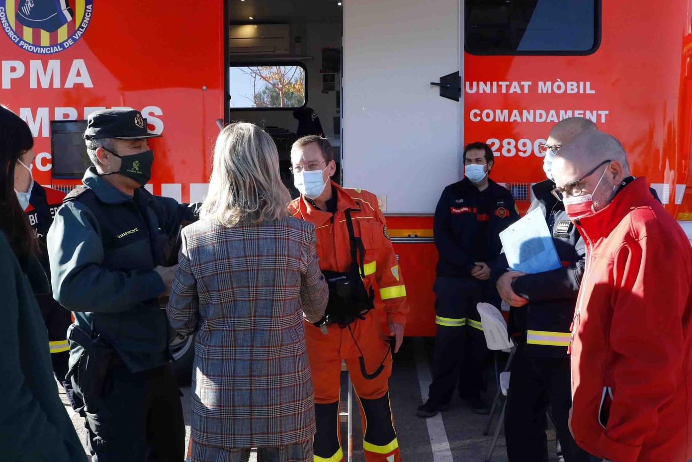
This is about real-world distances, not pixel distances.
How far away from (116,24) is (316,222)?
85.0 inches

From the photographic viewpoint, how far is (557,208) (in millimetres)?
3059

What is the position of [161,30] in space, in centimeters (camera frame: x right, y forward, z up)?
(-114, 449, 124)

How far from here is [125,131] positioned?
8.61 feet

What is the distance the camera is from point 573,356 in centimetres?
212

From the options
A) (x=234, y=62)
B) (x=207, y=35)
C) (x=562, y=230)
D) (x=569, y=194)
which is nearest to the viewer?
(x=569, y=194)

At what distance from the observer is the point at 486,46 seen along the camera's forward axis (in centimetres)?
463

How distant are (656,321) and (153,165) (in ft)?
11.4

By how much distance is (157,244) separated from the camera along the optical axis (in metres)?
2.70

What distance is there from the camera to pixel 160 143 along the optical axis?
178 inches

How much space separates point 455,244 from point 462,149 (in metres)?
0.60

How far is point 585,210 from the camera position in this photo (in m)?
2.10

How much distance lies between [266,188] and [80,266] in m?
0.67

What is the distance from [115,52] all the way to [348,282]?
7.82ft

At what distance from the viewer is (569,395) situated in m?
2.88

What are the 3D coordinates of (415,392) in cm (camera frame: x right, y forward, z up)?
(50, 511, -116)

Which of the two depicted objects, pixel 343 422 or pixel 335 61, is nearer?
pixel 343 422

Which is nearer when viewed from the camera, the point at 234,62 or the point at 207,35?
the point at 207,35

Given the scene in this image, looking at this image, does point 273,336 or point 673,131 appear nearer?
point 273,336

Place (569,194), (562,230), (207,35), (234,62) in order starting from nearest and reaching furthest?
(569,194) → (562,230) → (207,35) → (234,62)

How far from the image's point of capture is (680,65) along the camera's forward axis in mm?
4521

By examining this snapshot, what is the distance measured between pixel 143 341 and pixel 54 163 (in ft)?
7.74

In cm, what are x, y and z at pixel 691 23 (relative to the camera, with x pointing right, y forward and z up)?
(213, 453, 128)
